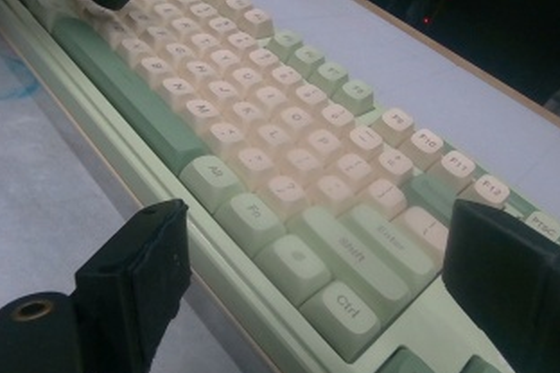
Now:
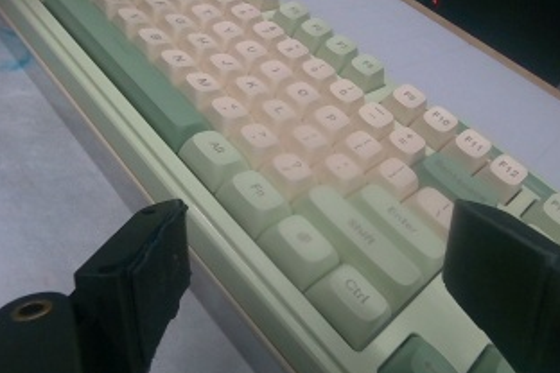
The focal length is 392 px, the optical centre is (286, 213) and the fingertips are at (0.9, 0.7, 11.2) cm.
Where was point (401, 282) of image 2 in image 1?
[389, 297]
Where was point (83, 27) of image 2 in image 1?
[88, 57]
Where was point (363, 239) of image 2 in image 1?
[353, 257]
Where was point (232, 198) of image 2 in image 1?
[230, 219]
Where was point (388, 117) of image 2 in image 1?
[378, 140]
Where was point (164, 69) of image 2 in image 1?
[165, 96]
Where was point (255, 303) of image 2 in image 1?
[253, 319]
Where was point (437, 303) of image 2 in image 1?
[424, 317]
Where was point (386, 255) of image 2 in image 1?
[376, 272]
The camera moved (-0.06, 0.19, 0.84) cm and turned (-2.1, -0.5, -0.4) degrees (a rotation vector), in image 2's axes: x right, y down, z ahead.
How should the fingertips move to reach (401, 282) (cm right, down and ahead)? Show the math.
In image 1: (389, 297)
Lens distortion: small, but the shift is too small to rely on once the turn is undone
Depth ~ 12.3 cm
Right of the camera = (x - centre x) * depth / focal length = (401 - 286) * 12.3 / 392 = 3.6 cm
Down from the camera = (y - centre y) * depth / focal length = (282 - 213) * 12.3 / 392 = 2.2 cm
From the fingertips = (right, down, depth) - fingertips = (3.6, 2.2, 12.3) - (0.9, 0.7, 11.2) = (2.7, 1.5, 1.1) cm
Between the fingers? maybe
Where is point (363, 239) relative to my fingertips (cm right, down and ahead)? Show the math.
In image 1: (353, 257)
Lens distortion: small
With the camera's turn undone = (353, 257) rotated by (2.1, 0.5, 0.4) degrees = (356, 243)
Parallax in x = 356 - 363 = -7 px, too small to triangulate
Depth ~ 13.1 cm
Right of the camera = (x - centre x) * depth / focal length = (363 - 286) * 13.1 / 392 = 2.6 cm
Down from the camera = (y - centre y) * depth / focal length = (239 - 213) * 13.1 / 392 = 0.9 cm
From the fingertips = (right, down, depth) - fingertips = (2.6, 0.9, 13.1) - (0.9, 0.7, 11.2) = (1.7, 0.2, 1.9) cm
Between the fingers? no
